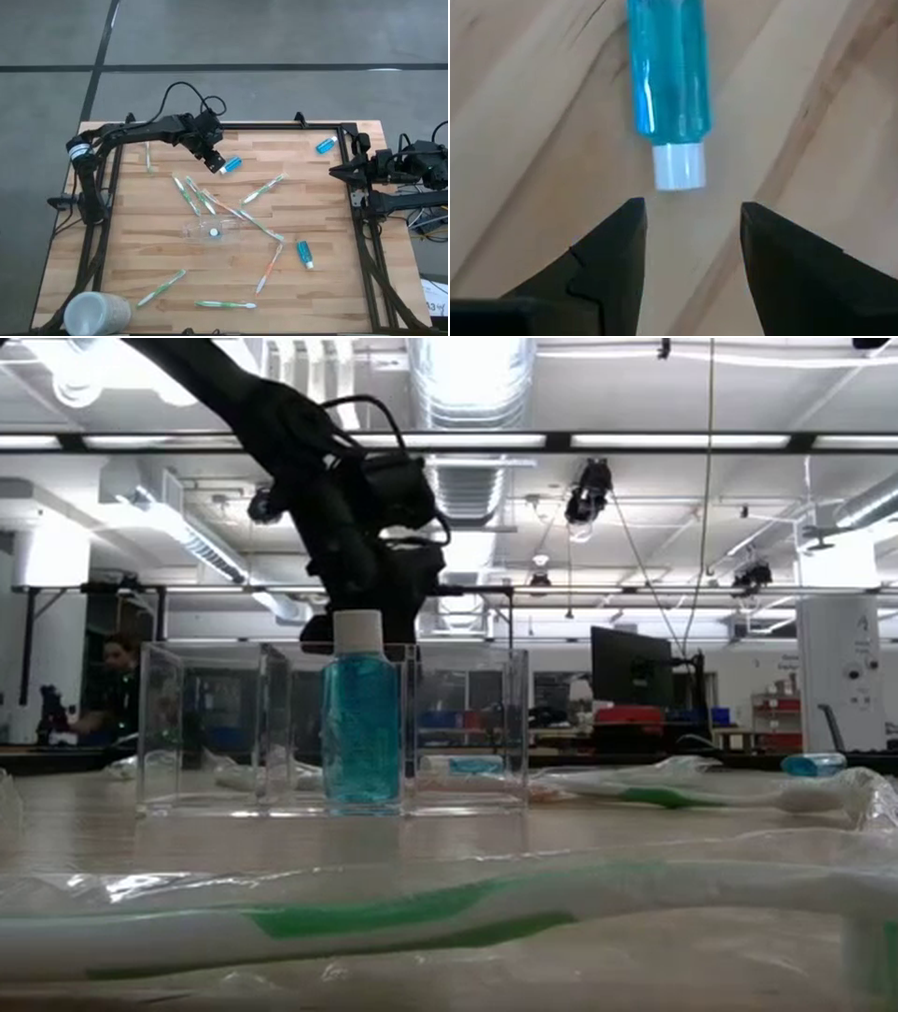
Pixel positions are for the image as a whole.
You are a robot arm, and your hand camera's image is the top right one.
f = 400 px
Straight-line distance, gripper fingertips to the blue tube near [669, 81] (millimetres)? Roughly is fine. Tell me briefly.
79 mm, roughly.
